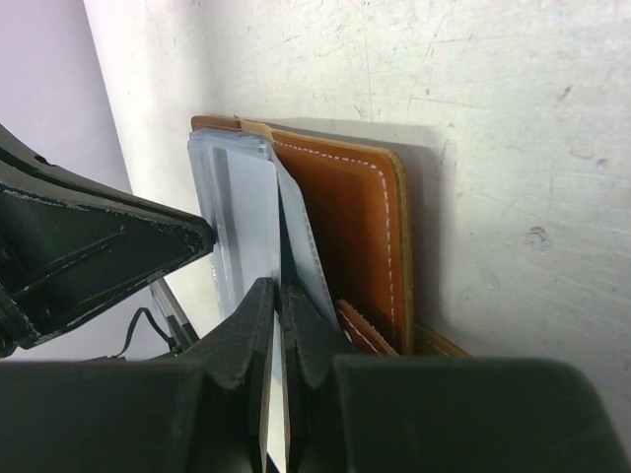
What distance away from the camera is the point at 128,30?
0.329 meters

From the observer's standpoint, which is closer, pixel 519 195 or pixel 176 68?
pixel 519 195

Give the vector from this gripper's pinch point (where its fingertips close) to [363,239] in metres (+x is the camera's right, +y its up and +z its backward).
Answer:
(0.025, 0.017, 0.042)

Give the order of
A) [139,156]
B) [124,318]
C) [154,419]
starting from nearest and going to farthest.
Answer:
[154,419], [139,156], [124,318]

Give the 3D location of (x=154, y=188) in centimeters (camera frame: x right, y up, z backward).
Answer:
(-16.9, 5.0, -43.7)

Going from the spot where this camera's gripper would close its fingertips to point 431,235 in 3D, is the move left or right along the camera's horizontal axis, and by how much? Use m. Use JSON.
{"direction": "right", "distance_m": 0.038}

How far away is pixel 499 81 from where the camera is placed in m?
0.069

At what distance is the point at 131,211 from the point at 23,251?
0.045 metres

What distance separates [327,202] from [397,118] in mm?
33

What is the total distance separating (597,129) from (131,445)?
0.065 m

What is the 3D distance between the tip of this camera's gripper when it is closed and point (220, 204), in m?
0.050

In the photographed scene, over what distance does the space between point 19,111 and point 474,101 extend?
2.332ft

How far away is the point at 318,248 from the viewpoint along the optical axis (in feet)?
0.426

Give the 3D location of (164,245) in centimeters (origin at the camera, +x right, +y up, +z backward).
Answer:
(-6.5, -0.4, -18.0)

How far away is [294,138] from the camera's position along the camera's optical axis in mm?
124

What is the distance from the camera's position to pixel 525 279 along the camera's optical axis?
7.4 centimetres

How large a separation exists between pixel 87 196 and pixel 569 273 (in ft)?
0.546

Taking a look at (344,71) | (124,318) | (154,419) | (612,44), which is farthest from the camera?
(124,318)

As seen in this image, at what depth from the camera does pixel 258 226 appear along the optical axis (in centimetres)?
15.1

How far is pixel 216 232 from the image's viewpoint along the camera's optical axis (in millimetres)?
189

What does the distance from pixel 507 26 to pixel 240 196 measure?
0.363ft

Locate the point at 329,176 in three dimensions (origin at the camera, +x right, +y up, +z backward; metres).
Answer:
(0.004, 0.016, -0.113)

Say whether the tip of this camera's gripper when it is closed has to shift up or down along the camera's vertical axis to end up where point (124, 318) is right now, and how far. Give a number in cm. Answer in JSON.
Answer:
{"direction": "down", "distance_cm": 13.1}

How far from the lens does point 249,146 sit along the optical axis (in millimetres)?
142

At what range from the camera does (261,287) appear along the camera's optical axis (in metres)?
0.132

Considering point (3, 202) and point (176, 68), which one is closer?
point (3, 202)

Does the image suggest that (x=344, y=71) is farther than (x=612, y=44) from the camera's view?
Yes
